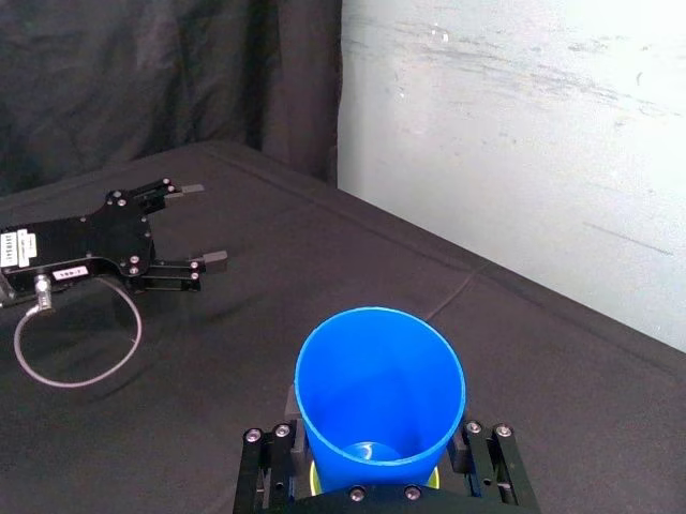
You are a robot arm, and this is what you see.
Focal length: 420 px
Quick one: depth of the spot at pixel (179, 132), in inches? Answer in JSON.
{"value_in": 30.4}
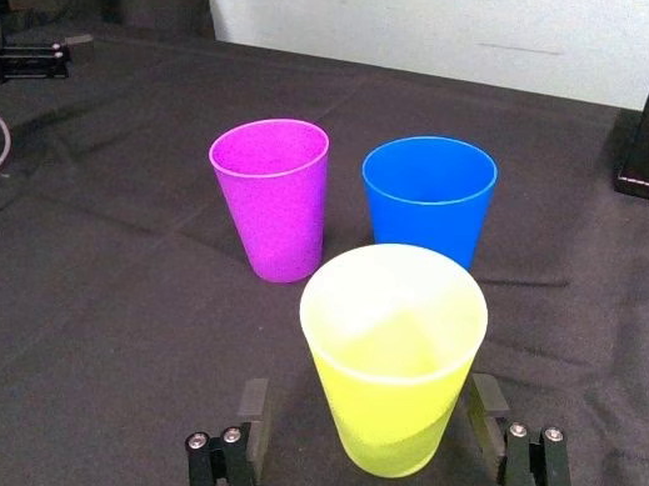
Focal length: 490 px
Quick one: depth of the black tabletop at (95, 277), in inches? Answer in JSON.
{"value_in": 12.4}
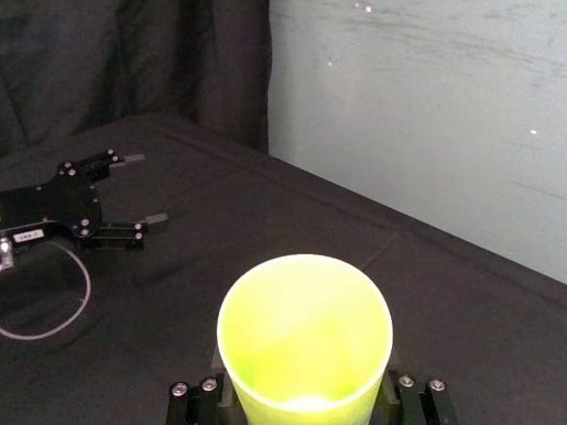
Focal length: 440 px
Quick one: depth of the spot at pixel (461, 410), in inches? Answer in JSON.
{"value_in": 13.3}
